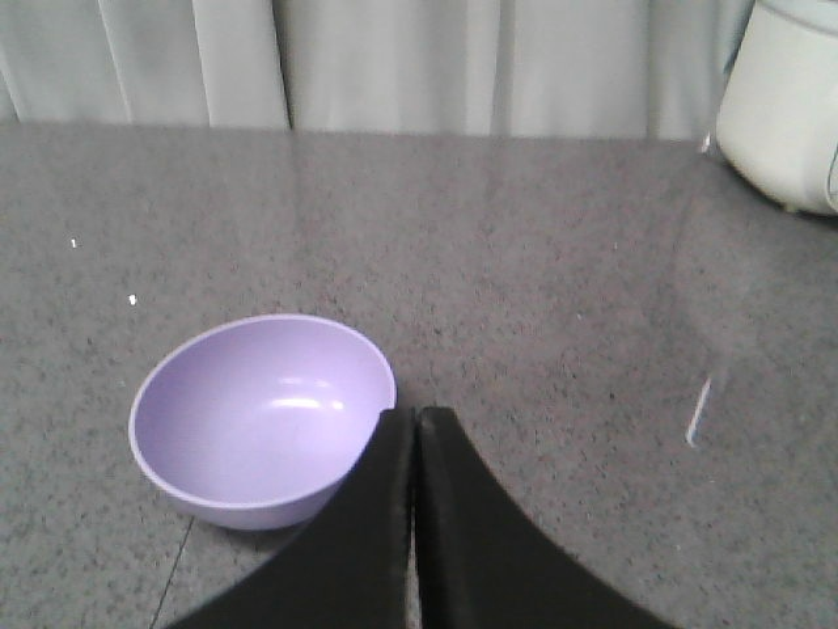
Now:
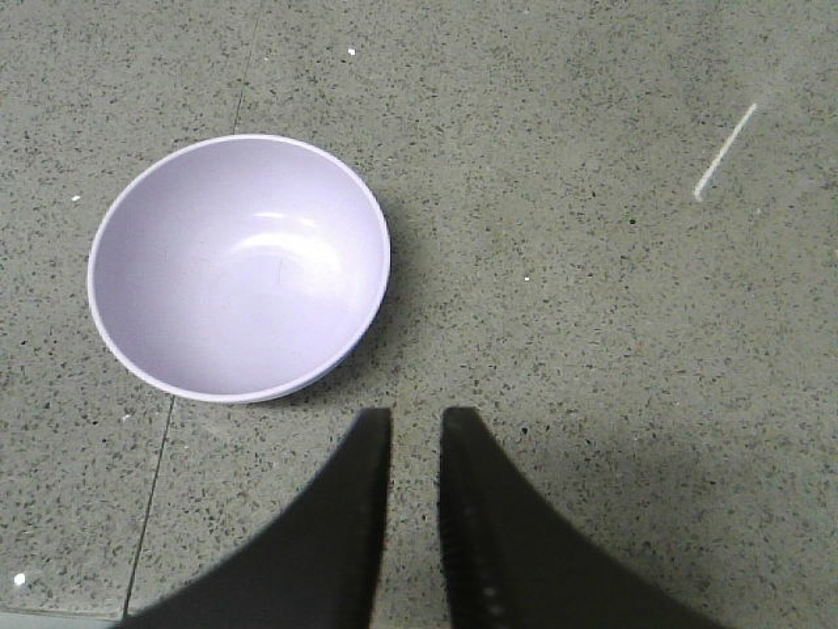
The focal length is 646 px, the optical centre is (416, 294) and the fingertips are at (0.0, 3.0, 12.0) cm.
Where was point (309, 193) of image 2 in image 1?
[330, 360]
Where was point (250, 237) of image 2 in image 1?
[276, 399]
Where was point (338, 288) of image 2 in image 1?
[349, 435]
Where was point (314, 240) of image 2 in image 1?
[332, 399]
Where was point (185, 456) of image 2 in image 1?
[187, 598]
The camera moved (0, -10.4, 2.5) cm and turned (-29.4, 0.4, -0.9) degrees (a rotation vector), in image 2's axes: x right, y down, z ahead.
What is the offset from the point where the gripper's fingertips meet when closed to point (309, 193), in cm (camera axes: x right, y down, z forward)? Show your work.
Same point in image 1: (330, 360)
Lens distortion: small
Without the rotation = (330, 360) rotated by (29.4, -0.4, 0.9) degrees = (319, 11)
Disparity in y = 11 - 193 = -182 px
Pixels from centre = 11 - 294 = -283 px
Depth = (focal length × move down - pixels from centre × move ahead) / disparity = (646 × (-10.4) - (-283) × 2.5) / (-182) = (-6718.4 - (-707.5)) / (-182) = -6010.9 / (-182) = 33.0 cm
Right of the camera = (x - centre x) × depth / focal length = (309 - 416) × 33.0 / 646 = -5.5 cm
Down from the camera = (y - centre y) × depth / focal length = (193 - 294) × 33.0 / 646 = -5.2 cm
Offset = (right, down, depth) - fingertips = (-5.5, -5.2, 33.0) - (0.0, 3.0, 12.0) = (-5.5, -8.2, 21.0) cm
Between the fingers? no
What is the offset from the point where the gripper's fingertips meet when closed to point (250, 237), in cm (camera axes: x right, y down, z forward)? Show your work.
Same point in image 1: (276, 399)
Lens distortion: small
Without the rotation = (276, 399) rotated by (29.4, -0.4, 0.9) degrees = (265, 54)
Disparity in y = 54 - 237 = -183 px
Pixels from centre = 54 - 294 = -240 px
Depth = (focal length × move down - pixels from centre × move ahead) / disparity = (646 × (-10.4) - (-240) × 2.5) / (-183) = (-6718.4 - (-600)) / (-183) = -6118.4 / (-183) = 33.4 cm
Right of the camera = (x - centre x) × depth / focal length = (250 - 416) × 33.4 / 646 = -8.6 cm
Down from the camera = (y - centre y) × depth / focal length = (237 - 294) × 33.4 / 646 = -2.9 cm
Offset = (right, down, depth) - fingertips = (-8.6, -2.9, 33.4) - (0.0, 3.0, 12.0) = (-8.6, -5.9, 21.4) cm
Between the fingers? no
